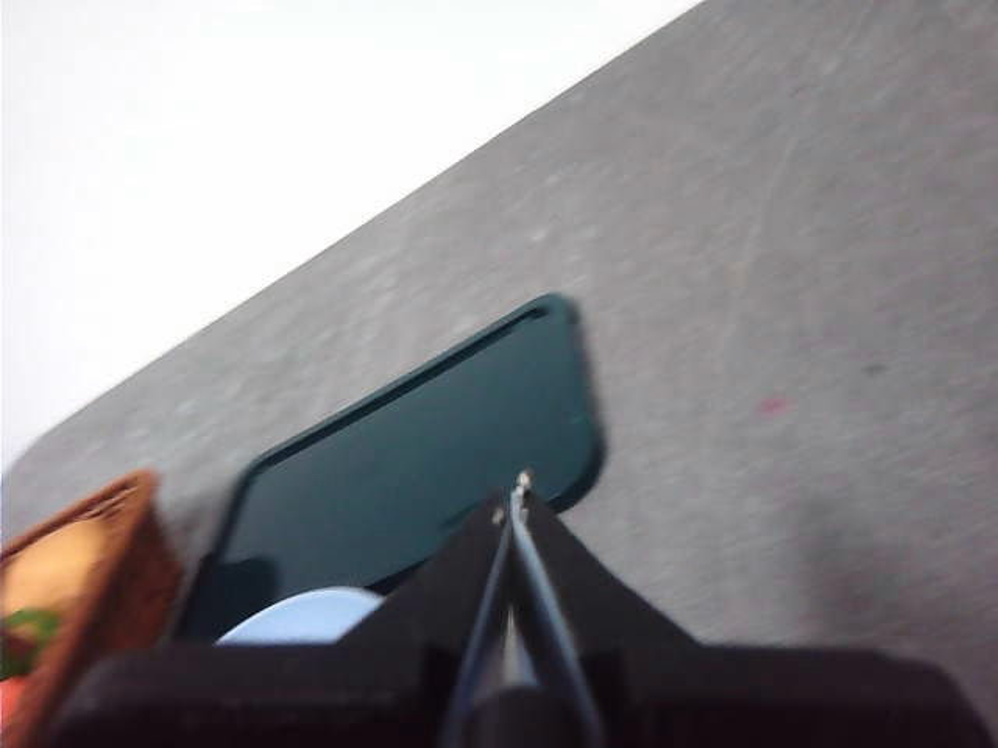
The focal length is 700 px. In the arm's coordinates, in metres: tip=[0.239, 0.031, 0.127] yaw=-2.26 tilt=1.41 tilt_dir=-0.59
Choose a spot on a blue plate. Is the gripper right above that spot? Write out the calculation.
Blue plate: pixel (304, 617)
Going straight down, the gripper lands: below the picture
Gap right in the picture ~ -0.158 m
Gap up in the picture ~ 0.110 m
Picture right, in the arm's axes = (cos(yaw), sin(yaw)) = (cos(-2.26), sin(-2.26)) = (-0.636, -0.772)
Picture up, in the arm's axes = (-sin(yaw), cos(yaw)) = (0.772, -0.636)
Move = gap right * picture right + gap up * picture up = -0.158 * (-0.636, -0.772) + 0.110 * (0.772, -0.636) = (0.185, 0.052) m
Target = tip + move = (0.239, 0.031) + (0.185, 0.052) = (0.424, 0.083) m
Length of the move = sqrt(0.185**2 + 0.052**2) = 0.192 m
Lined up (within 0.02 m)? 0.192 >= 0.02, so no
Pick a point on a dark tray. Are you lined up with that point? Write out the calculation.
Dark tray: pixel (421, 452)
Going straight down, the gripper lands: below the picture
Gap right in the picture ~ -0.118 m
Gap up in the picture ~ 0.207 m
Picture right, in the arm's axes = (cos(yaw), sin(yaw)) = (cos(-2.26), sin(-2.26)) = (-0.636, -0.772)
Picture up, in the arm's axes = (-sin(yaw), cos(yaw)) = (0.772, -0.636)
Move = gap right * picture right + gap up * picture up = -0.118 * (-0.636, -0.772) + 0.207 * (0.772, -0.636) = (0.235, -0.041) m
Target = tip + move = (0.239, 0.031) + (0.235, -0.041) = (0.474, -0.010) m
Length of the move = sqrt(0.235**2 + (-0.041)**2) = 0.239 m
Lined up (within 0.02 m)? 0.239 >= 0.02, so no
